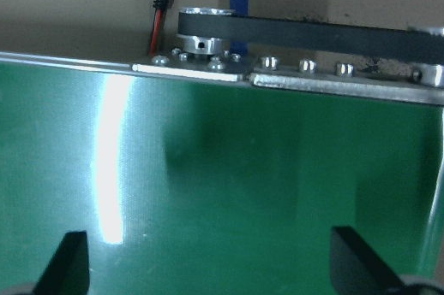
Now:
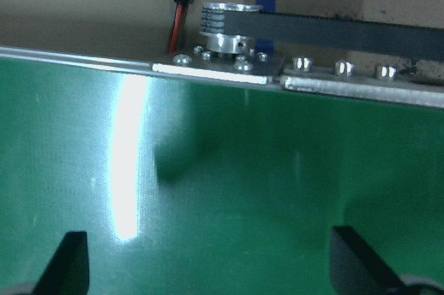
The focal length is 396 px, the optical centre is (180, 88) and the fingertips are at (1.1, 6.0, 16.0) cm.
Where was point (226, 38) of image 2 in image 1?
[202, 41]
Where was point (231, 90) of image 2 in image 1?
[206, 87]
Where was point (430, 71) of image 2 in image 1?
[390, 69]
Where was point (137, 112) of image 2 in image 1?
[120, 110]
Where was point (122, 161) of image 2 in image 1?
[107, 160]
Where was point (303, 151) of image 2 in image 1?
[278, 145]
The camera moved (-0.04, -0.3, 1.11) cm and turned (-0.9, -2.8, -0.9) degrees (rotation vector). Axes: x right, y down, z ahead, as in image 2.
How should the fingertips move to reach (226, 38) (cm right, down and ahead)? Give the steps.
Same point in image 1: (202, 41)
Lens distortion: small
Corrected for the turn = (202, 41) rotated by (0.9, 2.8, 0.9) degrees = (222, 35)
Shift in x = 222 - 226 = -4 px, too small to triangulate
Estimated depth ~ 17.2 cm
Right of the camera = (x - centre x) * depth / focal length = (226 - 180) * 17.2 / 396 = 2.0 cm
Down from the camera = (y - centre y) * depth / focal length = (38 - 88) * 17.2 / 396 = -2.2 cm
Offset = (right, down, depth) - fingertips = (2.0, -2.2, 17.2) - (1.1, 6.0, 16.0) = (0.9, -8.2, 1.2) cm
Between the fingers? no
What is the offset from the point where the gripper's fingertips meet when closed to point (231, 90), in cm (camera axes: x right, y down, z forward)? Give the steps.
Same point in image 1: (206, 87)
Lens distortion: small
Corrected for the turn = (206, 87) rotated by (0.9, 2.8, 0.9) degrees = (226, 81)
Shift in y = 81 - 90 = -9 px, too small to triangulate
Estimated depth ~ 14.8 cm
Right of the camera = (x - centre x) * depth / focal length = (231 - 180) * 14.8 / 396 = 1.9 cm
Down from the camera = (y - centre y) * depth / focal length = (90 - 88) * 14.8 / 396 = 0.1 cm
Offset = (right, down, depth) - fingertips = (1.9, 0.1, 14.8) - (1.1, 6.0, 16.0) = (0.8, -5.9, -1.2) cm
Between the fingers? no
